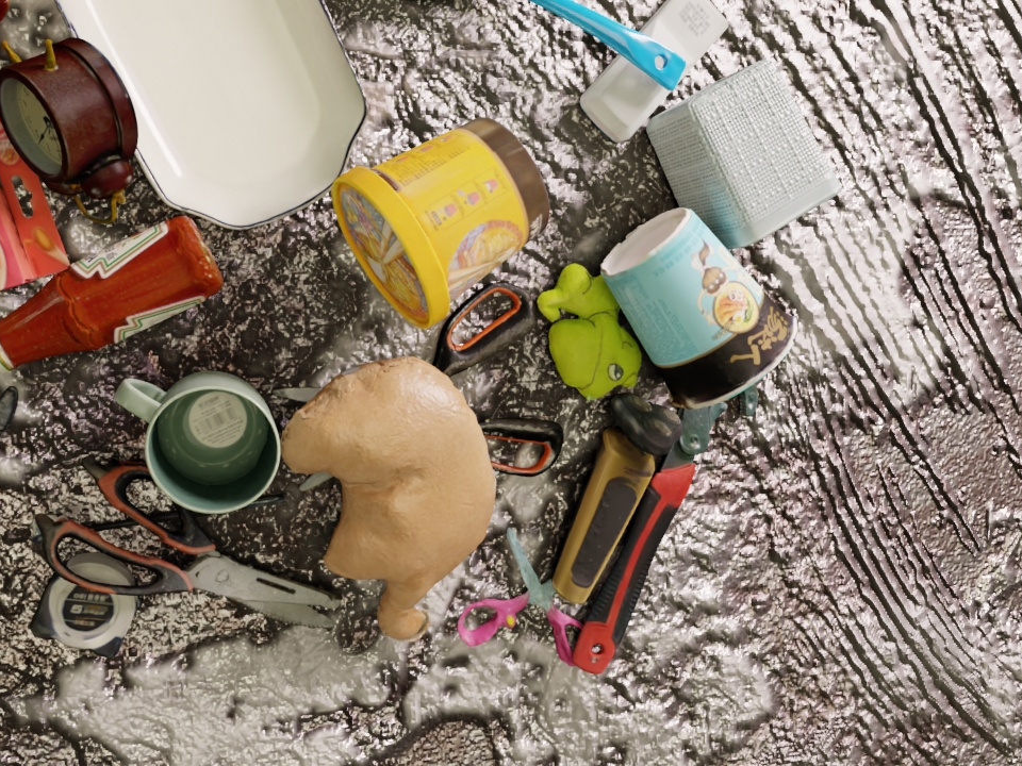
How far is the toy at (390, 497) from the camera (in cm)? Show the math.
Endpoints: (325, 383), (424, 632)
Physical size: about 19.3 cm
Size in pixels = sqrt((424 - 325)^2 + (632 - 383)^2) = 268 px
Focal length: about 980 px
Depth = focal length * physical size / size in pixels = 980 * 19.3 / 268 = 70.6 cm
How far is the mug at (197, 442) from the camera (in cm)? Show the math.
Endpoints: (116, 402), (266, 402)
Physical size: about 10.1 cm
Size in pixels = 266 - 116 = 150 px
Depth = focal length * physical size / size in pixels = 980 * 10.1 / 150 = 66.0 cm
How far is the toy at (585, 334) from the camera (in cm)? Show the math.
Endpoints: (568, 264), (631, 386)
Physical size: about 10.6 cm
Size in pixels = sqrt((631 - 568)^2 + (386 - 264)^2) = 137 px
Depth = focal length * physical size / size in pixels = 980 * 10.6 / 137 = 75.8 cm
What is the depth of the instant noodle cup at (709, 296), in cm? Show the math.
Endpoints: (652, 218), (749, 387)
Physical size: about 14.4 cm
Size in pixels = sqrt((749 - 652)^2 + (387 - 218)^2) = 195 px
Depth = focal length * physical size / size in pixels = 980 * 14.4 / 195 = 72.4 cm
